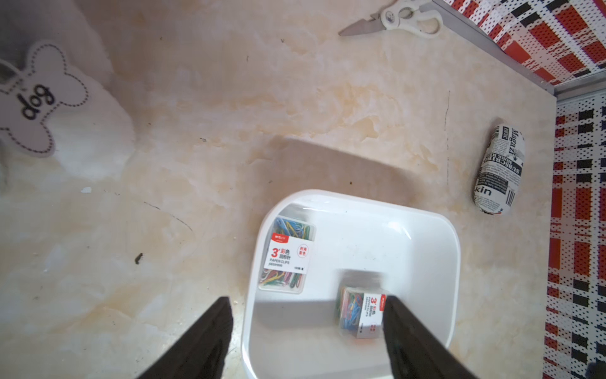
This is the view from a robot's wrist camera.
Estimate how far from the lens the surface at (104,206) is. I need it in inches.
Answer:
7.2
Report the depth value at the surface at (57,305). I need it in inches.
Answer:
6.7
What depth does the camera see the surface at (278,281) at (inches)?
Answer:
8.3
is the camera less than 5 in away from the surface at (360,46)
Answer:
No
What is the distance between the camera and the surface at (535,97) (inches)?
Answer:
17.8
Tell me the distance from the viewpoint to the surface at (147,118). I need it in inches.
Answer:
7.6
